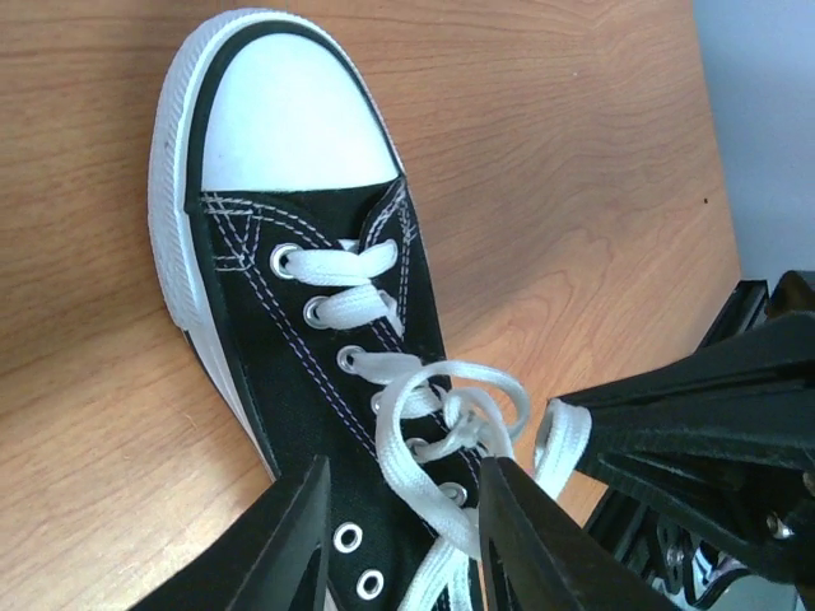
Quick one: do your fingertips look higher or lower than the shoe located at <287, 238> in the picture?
Lower
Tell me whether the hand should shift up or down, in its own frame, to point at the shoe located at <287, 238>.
Up
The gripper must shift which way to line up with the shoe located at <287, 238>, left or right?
Left
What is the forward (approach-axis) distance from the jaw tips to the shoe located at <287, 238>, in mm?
Approx. 54 mm
